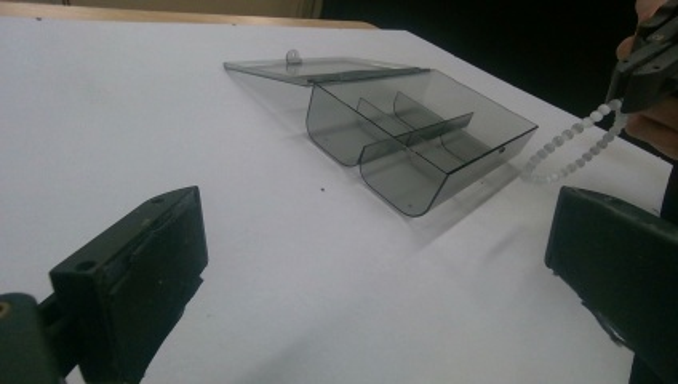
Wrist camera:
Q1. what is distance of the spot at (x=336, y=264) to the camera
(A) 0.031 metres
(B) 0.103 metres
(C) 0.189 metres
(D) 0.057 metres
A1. (C)

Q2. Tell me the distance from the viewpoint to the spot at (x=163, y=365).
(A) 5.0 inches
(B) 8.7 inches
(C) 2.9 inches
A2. (A)

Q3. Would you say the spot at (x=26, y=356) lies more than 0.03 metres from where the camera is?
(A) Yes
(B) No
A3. (A)

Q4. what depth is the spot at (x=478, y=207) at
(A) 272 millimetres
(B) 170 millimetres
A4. (A)

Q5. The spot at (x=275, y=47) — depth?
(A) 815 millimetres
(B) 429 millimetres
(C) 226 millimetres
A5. (B)

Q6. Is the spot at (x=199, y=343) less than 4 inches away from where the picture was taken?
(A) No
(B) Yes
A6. (A)

